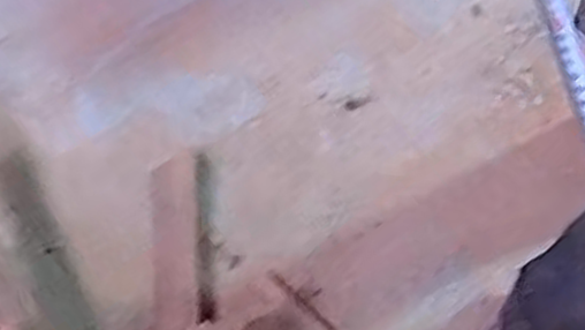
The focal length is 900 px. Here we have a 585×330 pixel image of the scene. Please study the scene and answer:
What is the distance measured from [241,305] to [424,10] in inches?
20.62

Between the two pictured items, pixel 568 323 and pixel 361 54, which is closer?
pixel 568 323

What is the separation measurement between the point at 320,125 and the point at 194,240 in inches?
9.83

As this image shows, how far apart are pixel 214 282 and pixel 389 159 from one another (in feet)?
1.003

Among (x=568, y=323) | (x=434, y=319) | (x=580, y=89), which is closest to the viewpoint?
(x=580, y=89)

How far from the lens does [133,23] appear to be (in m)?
1.454

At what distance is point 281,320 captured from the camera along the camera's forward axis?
49.23 inches

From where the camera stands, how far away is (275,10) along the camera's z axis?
142.1 centimetres

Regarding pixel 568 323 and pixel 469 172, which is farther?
pixel 469 172

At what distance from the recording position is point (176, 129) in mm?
1382

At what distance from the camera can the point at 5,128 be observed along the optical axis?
142.5 cm

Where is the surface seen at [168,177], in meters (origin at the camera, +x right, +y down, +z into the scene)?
(-0.179, 0.018, 1.361)

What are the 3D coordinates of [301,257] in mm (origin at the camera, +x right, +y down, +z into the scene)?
(14, 132, 1285)

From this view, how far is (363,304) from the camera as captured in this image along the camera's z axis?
1.254 metres

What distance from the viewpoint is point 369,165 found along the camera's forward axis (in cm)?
132.4

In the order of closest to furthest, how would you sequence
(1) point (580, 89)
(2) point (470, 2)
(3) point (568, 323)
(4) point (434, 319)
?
1. (1) point (580, 89)
2. (3) point (568, 323)
3. (4) point (434, 319)
4. (2) point (470, 2)

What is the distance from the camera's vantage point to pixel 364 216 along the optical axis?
51.06 inches

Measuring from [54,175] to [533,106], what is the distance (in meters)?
0.714

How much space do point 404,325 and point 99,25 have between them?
2.210ft

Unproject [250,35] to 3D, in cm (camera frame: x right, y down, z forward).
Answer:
(-6.3, -20.1, 141.1)

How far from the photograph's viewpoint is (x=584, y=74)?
0.514 metres

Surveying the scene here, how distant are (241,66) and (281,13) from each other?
108 mm

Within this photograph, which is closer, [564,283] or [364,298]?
[564,283]
